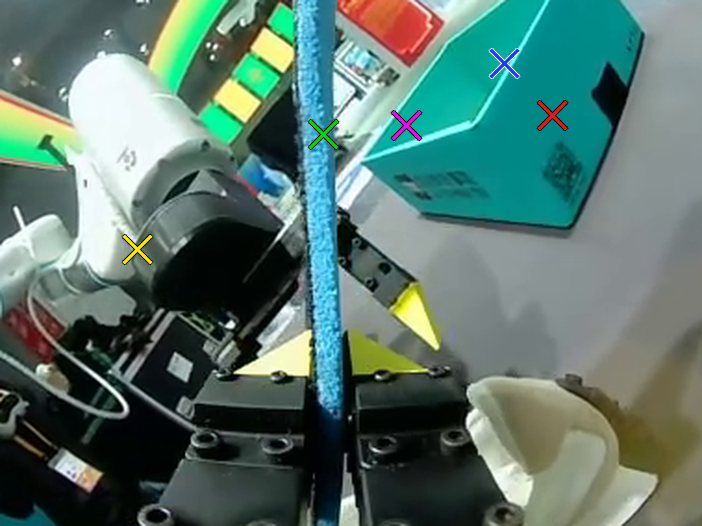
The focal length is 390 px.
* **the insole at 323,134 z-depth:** 7.5 centimetres
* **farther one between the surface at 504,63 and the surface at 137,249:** The surface at 504,63
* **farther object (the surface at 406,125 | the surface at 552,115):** The surface at 406,125
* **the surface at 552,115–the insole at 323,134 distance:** 30.9 centimetres
